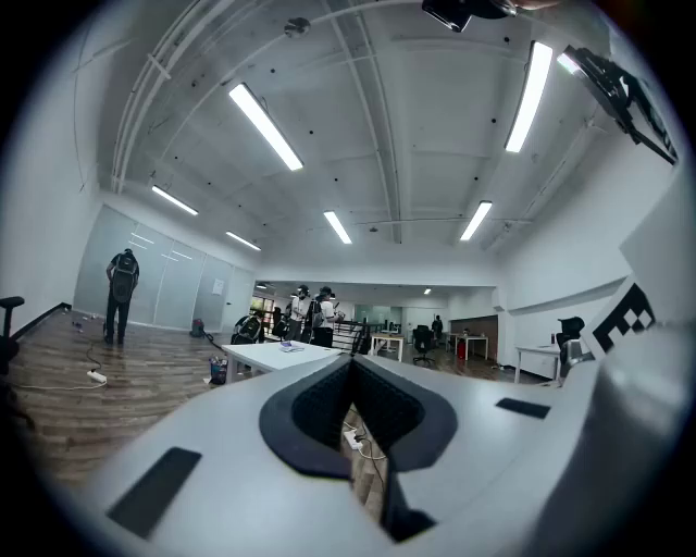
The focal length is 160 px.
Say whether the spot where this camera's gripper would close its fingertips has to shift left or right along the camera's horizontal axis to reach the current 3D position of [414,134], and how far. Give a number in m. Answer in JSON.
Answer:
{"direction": "right", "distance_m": 0.861}

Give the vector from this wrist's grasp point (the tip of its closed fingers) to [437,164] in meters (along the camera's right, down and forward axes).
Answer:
(1.350, -1.793, 1.914)

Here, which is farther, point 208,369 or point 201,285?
point 201,285

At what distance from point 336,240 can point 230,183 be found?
3219mm

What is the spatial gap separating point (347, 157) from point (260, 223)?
3.563 metres

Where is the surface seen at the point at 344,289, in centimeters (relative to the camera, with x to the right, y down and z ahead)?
(-15.6, 40.7, 594.5)

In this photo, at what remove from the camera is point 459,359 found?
414.9 cm

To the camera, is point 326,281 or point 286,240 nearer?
point 326,281

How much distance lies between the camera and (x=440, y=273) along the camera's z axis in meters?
3.784

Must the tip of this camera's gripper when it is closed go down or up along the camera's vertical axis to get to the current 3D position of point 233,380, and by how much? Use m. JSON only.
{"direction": "down", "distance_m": 0.643}

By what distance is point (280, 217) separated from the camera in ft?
13.795

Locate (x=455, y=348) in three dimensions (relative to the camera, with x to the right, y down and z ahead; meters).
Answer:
(4.016, 2.638, 5.283)

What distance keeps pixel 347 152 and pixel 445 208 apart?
2164 mm

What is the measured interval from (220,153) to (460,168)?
13.796 ft

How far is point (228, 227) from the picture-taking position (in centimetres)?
448.6

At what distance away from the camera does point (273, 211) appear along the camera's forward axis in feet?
13.025

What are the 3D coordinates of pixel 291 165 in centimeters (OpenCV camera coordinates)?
(-67.9, -136.2, 169.3)

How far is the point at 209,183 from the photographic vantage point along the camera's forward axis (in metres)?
2.869

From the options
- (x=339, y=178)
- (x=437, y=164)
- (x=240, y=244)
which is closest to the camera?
(x=437, y=164)

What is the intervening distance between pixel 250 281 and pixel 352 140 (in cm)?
539.1

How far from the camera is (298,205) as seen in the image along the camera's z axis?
365.8cm

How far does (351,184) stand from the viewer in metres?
2.858

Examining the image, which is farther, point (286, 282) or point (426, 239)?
point (286, 282)

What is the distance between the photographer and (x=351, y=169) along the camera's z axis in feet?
8.216

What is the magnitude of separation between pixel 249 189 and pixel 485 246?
5.967 meters

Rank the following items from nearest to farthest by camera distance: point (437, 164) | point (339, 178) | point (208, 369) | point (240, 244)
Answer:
point (208, 369) → point (437, 164) → point (339, 178) → point (240, 244)

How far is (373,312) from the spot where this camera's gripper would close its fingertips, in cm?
572.4
